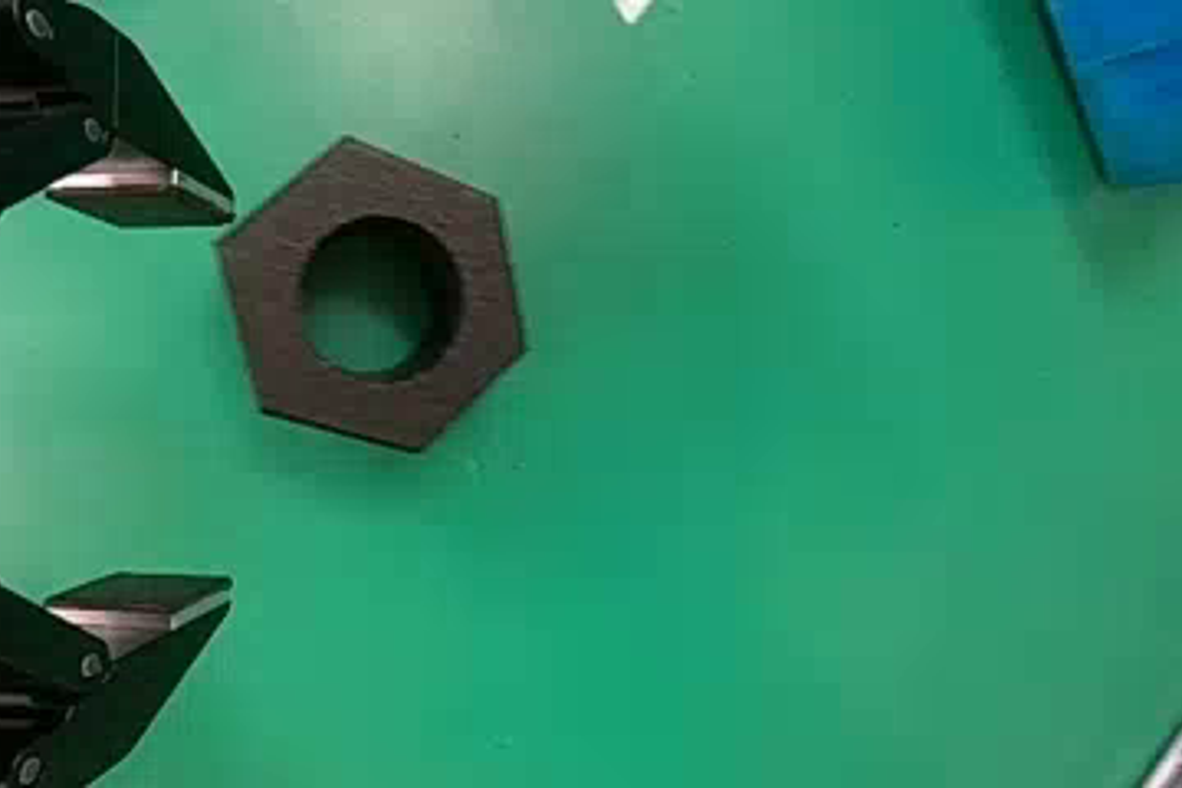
Prompt: Which one is less deep in the scene, the blue bin or the nut?
Response: the nut

Prompt: The nut: how wide? Use cm.
Response: roughly 8.7 centimetres

